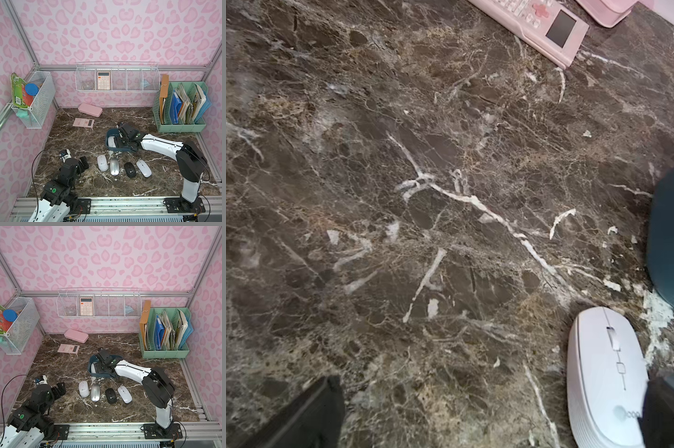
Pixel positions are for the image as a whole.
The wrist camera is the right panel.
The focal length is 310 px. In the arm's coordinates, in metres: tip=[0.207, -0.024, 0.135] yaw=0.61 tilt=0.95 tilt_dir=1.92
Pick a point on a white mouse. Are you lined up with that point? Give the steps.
White mouse: at (606, 391)
Going straight down, the gripper lands at: (425, 382)
Gap right in the image ≈ 0.117 m
Gap up in the image ≈ -0.006 m
Image right, in the arm's axes = (cos(yaw), sin(yaw)) = (cos(0.61), sin(0.61)) = (0.820, 0.573)
Image up, in the arm's axes = (-sin(yaw), cos(yaw)) = (-0.573, 0.820)
Move = gap right · image right + gap up · image up = 0.117 · (0.820, 0.573) + (-0.006) · (-0.573, 0.820) = (0.099, 0.062) m
Goal = tip + move = (0.207, -0.024) + (0.099, 0.062) = (0.306, 0.038) m
Length of the move = √(0.099² + 0.062²) = 0.117 m
Lined up (within 0.02 m)? 0.117 ≥ 0.02, so no
